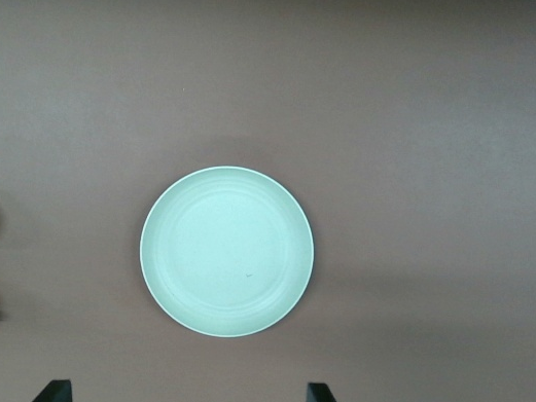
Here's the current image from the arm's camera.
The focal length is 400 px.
Measure the width of the green plate from the image. Report lengths in mm. Format: JSON
Answer:
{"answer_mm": 229}
In this picture, how far from the camera is the green plate, in mm? Format: JSON
Answer:
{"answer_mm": 543}
